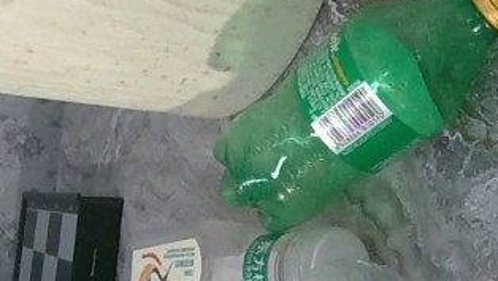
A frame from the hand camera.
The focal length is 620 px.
Q: Turned a quarter turn clockwise, would the green bottle near (392, 76) sit above the small white-labelled bottle near (213, 272) in the picture?
A: No.
Q: Reading the scene left to right like a line of text, which comes first, the green label near (354, 124) or the small white-labelled bottle near (213, 272)?
A: The small white-labelled bottle.
Q: With x growing to the right, is centre_x minus the green bottle near (392, 76)'s x less than zero?
A: Yes.
